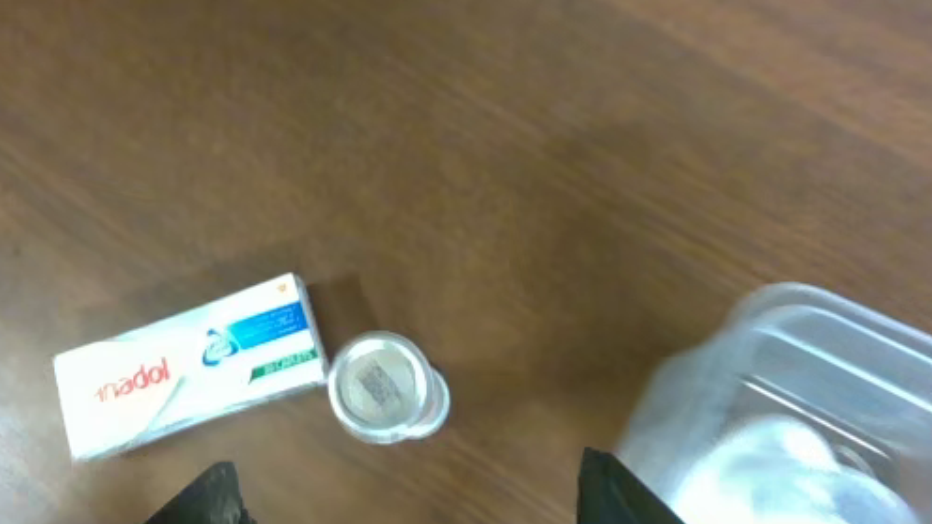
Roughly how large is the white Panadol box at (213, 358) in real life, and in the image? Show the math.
True size ≈ 12.4 cm
Opposite edges: (63, 410), (313, 325)
Apparent size = sqrt((313 - 63)^2 + (410 - 325)^2) = 264 px
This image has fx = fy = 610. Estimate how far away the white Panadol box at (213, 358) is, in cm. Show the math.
Distance from the camera = focal length * true size / apparent size = 610 * 12.4 / 264 = 28.7 cm
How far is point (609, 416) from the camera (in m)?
0.282
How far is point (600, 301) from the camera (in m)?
0.294
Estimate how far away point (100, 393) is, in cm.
27.9
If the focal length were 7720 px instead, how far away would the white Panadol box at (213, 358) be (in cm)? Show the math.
Distance from the camera = focal length * true size / apparent size = 7720 * 12.4 / 264 = 362.6 cm
